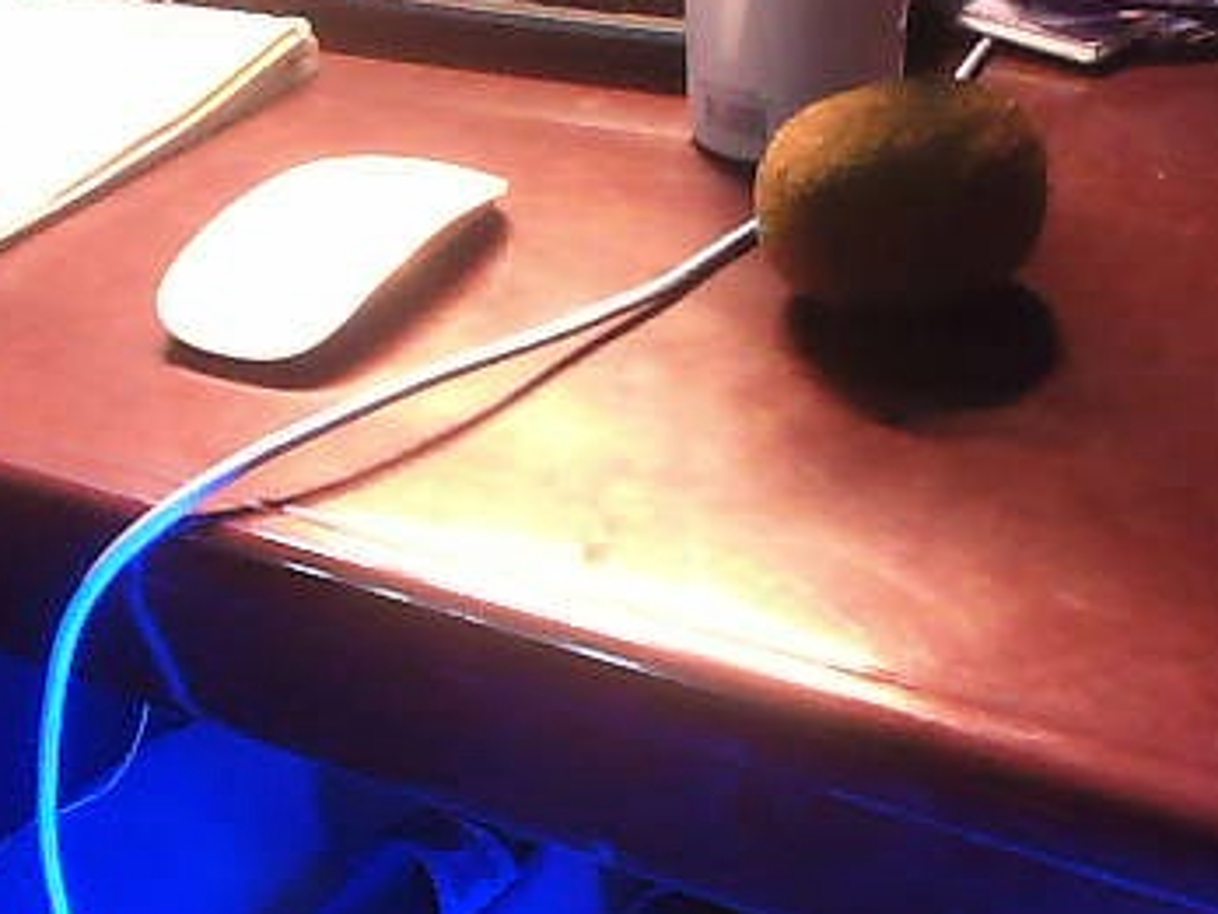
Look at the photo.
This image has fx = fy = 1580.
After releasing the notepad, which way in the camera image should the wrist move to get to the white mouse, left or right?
right
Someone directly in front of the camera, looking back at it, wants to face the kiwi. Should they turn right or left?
left
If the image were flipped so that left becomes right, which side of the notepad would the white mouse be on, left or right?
left
